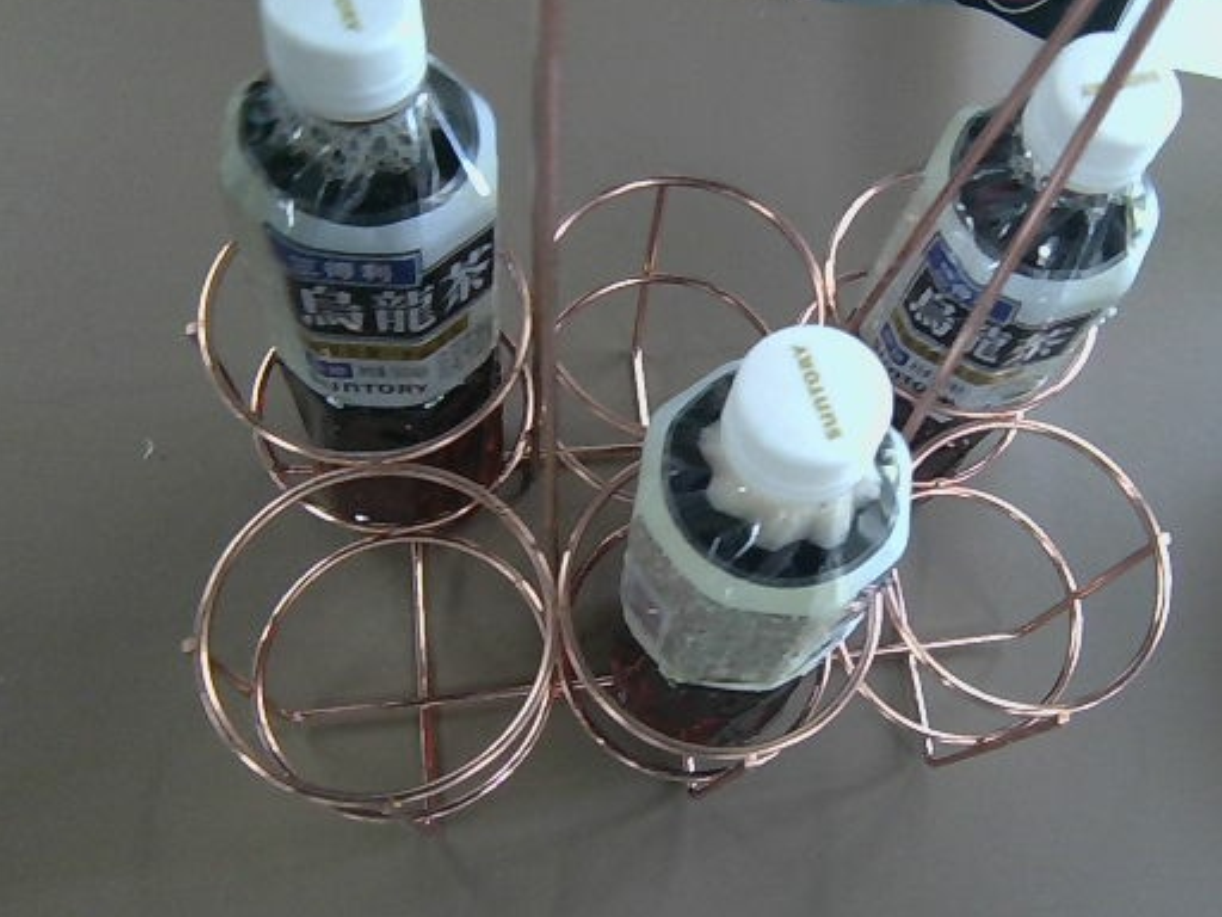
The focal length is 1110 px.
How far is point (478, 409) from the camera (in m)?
0.33
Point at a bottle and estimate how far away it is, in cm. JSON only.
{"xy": [359, 149], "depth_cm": 23.1}
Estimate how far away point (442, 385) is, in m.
0.30
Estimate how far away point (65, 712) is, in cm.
36.1
